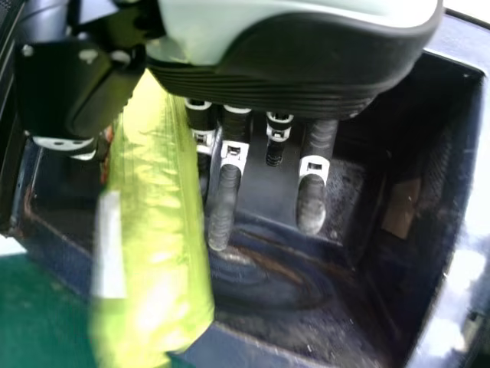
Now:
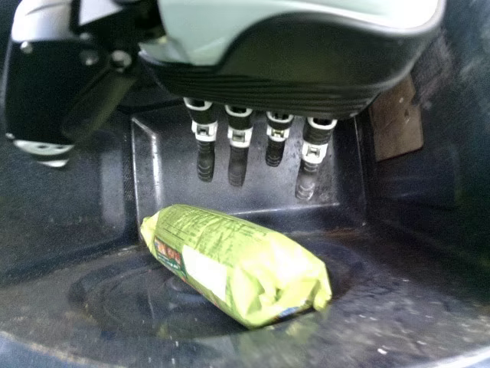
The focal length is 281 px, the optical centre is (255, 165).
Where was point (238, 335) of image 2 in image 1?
[235, 306]
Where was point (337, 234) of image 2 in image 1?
[329, 268]
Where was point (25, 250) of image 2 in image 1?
[95, 189]
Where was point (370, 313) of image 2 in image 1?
[315, 327]
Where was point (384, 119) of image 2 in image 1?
[397, 201]
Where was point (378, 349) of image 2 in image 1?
[307, 345]
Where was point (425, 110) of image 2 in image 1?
[416, 217]
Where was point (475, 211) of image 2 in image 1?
[407, 299]
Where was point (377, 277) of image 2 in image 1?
[335, 310]
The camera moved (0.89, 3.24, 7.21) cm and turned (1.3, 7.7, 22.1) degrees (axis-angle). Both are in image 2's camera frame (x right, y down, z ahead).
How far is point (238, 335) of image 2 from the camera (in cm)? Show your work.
In image 1: (235, 306)
Lens distortion: too large to triangulate
Depth by eye ≈ 10.8 cm
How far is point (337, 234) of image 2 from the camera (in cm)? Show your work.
In image 1: (329, 268)
Lens distortion: too large to triangulate
Depth by eye ≈ 30.1 cm
